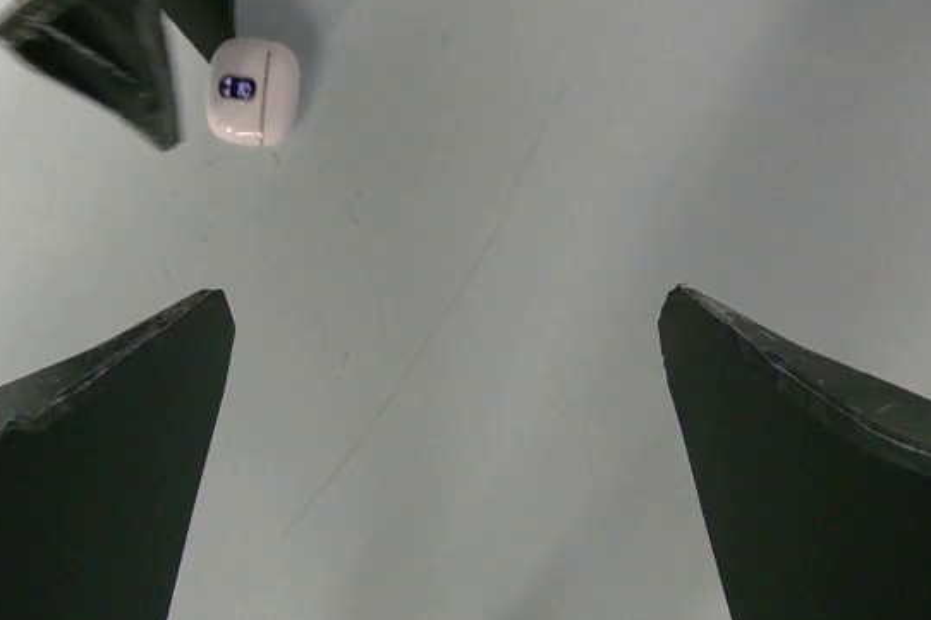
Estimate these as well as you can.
**Question:** How far do the fingertips need to slide left or right to match up with the white earbud seen at [251, 103]?
**Answer:** left 99 millimeters

**Question:** Tool tip moves 100 millimeters along its heading. Still short of the white earbud seen at [251, 103] afterwards? Yes or no?
**Answer:** yes

